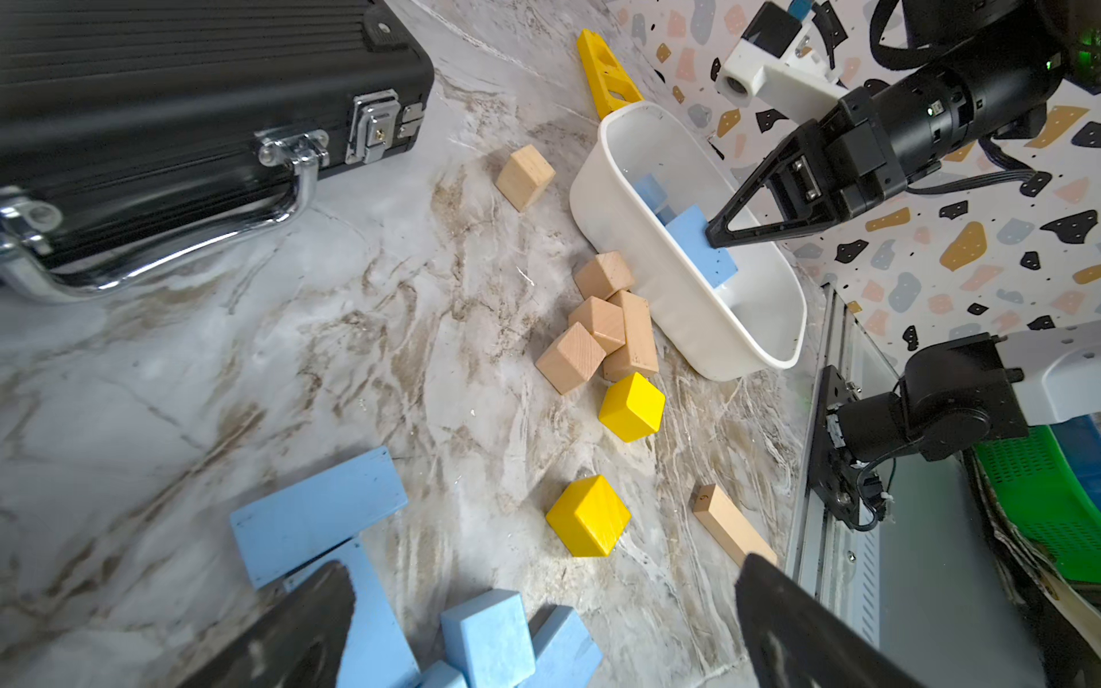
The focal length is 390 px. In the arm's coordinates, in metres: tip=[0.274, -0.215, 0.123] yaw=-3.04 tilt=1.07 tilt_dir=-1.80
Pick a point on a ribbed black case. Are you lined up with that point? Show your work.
Ribbed black case: at (143, 89)
Going straight down, the gripper lands at: (420, 583)
Offset right in the image ≈ -0.138 m
Offset up in the image ≈ 0.142 m
Image right, in the arm's axes = (cos(yaw), sin(yaw)) = (cos(-3.04), sin(-3.04)) = (-0.995, -0.101)
Image up, in the arm's axes = (-sin(yaw), cos(yaw)) = (0.101, -0.995)
Move = offset right × image right + offset up × image up = -0.138 × (-0.995, -0.101) + 0.142 × (0.101, -0.995) = (0.152, -0.127) m
Target = tip + move = (0.274, -0.215) + (0.152, -0.127) = (0.426, -0.342) m
Length of the move = √(0.152² + (-0.127)²) = 0.198 m
Lined up (within 0.02 m)? 0.198 ≥ 0.02, so no
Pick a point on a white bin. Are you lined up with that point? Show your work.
White bin: at (736, 325)
Going straight down, the gripper lands at: (420, 583)
Offset right in the image ≈ 0.196 m
Offset up in the image ≈ 0.161 m
Image right, in the arm's axes = (cos(yaw), sin(yaw)) = (cos(-3.04), sin(-3.04)) = (-0.995, -0.101)
Image up, in the arm's axes = (-sin(yaw), cos(yaw)) = (0.101, -0.995)
Move = offset right × image right + offset up × image up = 0.196 × (-0.995, -0.101) + 0.161 × (0.101, -0.995) = (-0.179, -0.180) m
Target = tip + move = (0.274, -0.215) + (-0.179, -0.180) = (0.095, -0.395) m
Length of the move = √((-0.179)² + (-0.180)²) = 0.254 m
Lined up (within 0.02 m)? 0.254 ≥ 0.02, so no
